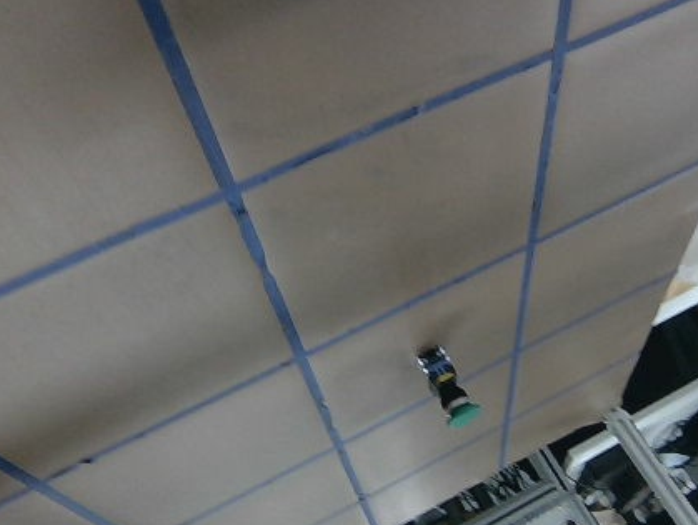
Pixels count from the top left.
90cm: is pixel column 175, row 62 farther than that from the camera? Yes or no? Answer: No.
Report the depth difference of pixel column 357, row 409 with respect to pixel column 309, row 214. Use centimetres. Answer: Around 39.1cm.
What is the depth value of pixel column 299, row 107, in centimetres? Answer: Around 49.4cm.
